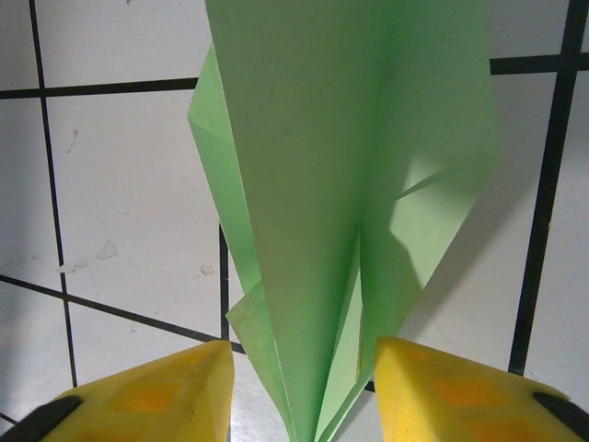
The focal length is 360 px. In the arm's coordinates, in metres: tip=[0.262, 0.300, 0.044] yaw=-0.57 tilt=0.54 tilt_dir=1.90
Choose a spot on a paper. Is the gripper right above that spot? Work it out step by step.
Paper: pixel (340, 115)
Going straight down, the gripper lands at: (310, 349)
Gap right in the image ≈ 0.010 m
Gap up in the image ≈ 0.060 m
Image right, in the arm's axes = (cos(yaw), sin(yaw)) = (cos(-0.57), sin(-0.57)) = (0.842, -0.540)
Image up, in the arm's axes = (-sin(yaw), cos(yaw)) = (0.540, 0.842)
Move = gap right * image right + gap up * image up = 0.010 * (0.842, -0.540) + 0.060 * (0.540, 0.842) = (0.041, 0.045) m
Target = tip + move = (0.262, 0.300) + (0.041, 0.045) = (0.303, 0.345) m
Distance to move = sqrt(0.041^2 + 0.045^2) = 0.061 m
Lined up (within 0.02 m)? 0.061 >= 0.02, so no
